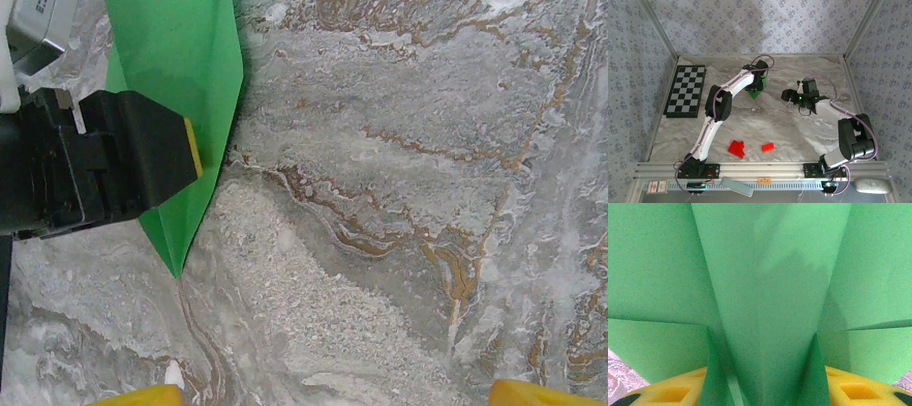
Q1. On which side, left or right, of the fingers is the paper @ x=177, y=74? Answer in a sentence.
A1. Horizontally, the paper @ x=177, y=74 is offset from the gripper to the left.

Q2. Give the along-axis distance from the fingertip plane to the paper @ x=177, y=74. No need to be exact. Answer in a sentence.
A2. Along the gripper's pointing direction, the paper @ x=177, y=74 lies ahead of the fingertips by 8 in.

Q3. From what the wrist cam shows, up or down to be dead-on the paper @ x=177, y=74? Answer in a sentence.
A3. For the jaws to point directly at the paper @ x=177, y=74, the camera frame direction is up.

